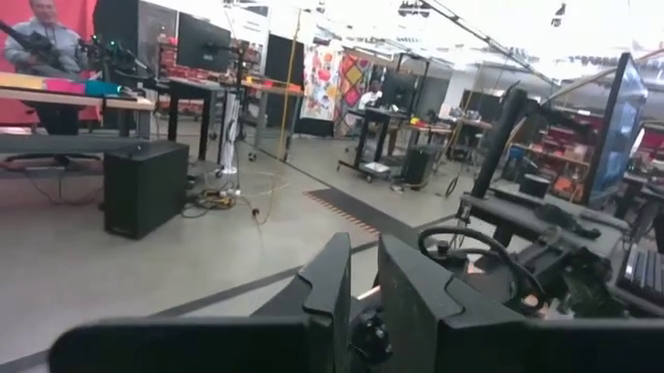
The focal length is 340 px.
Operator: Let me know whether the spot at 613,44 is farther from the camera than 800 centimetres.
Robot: No.
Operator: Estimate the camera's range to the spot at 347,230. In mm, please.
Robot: ~3047 millimetres.
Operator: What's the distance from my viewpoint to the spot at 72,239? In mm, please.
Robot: ~2076 millimetres.
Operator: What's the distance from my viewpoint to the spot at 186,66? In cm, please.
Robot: ~293.7 centimetres.
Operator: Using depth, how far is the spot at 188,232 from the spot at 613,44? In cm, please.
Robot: ~592.7 centimetres.
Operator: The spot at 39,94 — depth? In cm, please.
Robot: ~204.2 centimetres.
